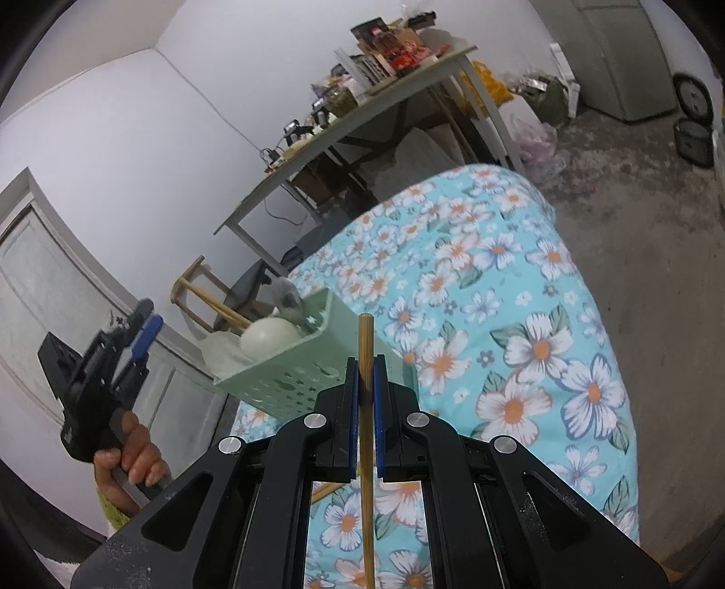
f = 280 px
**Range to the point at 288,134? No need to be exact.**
47 inches

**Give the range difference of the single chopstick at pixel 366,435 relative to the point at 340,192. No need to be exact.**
-49 inches

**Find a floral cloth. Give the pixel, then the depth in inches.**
521,317, 10 inches

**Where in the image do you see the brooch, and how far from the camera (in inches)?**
I can't answer that: there isn't a brooch in the photo.

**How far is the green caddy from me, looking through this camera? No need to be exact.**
10 inches

